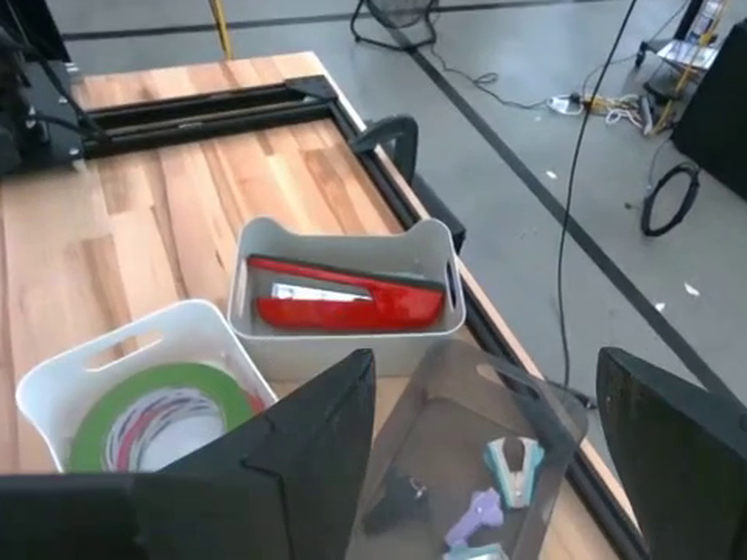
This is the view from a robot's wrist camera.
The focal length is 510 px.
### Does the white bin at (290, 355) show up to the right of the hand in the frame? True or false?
false

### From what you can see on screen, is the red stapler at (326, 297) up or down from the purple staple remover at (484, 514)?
up

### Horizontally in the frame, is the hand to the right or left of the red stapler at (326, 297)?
right

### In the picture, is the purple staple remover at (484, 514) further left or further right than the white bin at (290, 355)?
right

